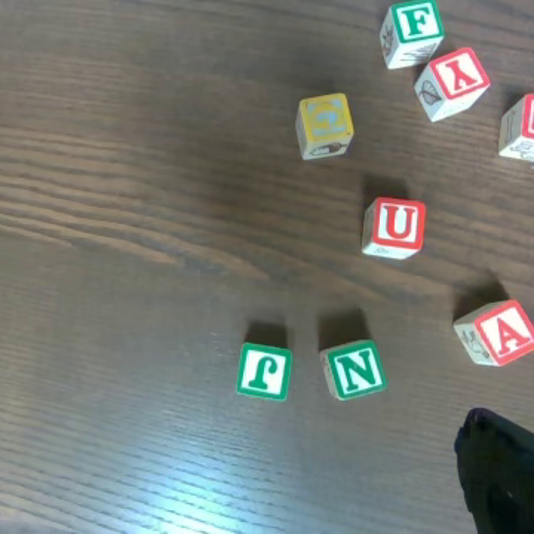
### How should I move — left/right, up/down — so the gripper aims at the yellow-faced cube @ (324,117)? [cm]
right 7.0 cm; up 2.2 cm

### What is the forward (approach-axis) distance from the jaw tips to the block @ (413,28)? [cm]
approximately 28.6 cm

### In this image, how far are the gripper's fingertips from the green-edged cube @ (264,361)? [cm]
approximately 19.6 cm

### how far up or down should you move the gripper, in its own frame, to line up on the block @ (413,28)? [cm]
up 7.5 cm

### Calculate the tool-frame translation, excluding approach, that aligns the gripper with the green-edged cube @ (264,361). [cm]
right 2.9 cm; down 10.4 cm

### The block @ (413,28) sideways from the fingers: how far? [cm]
right 13.1 cm

